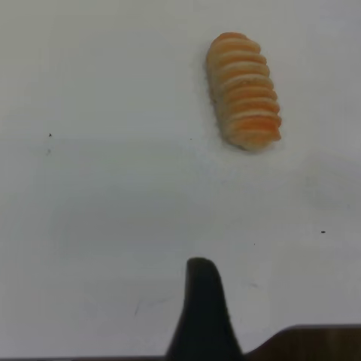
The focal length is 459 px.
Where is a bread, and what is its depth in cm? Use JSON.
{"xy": [245, 90], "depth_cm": 48.0}
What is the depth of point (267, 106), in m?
0.47
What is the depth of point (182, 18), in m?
0.58
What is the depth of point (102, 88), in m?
0.53
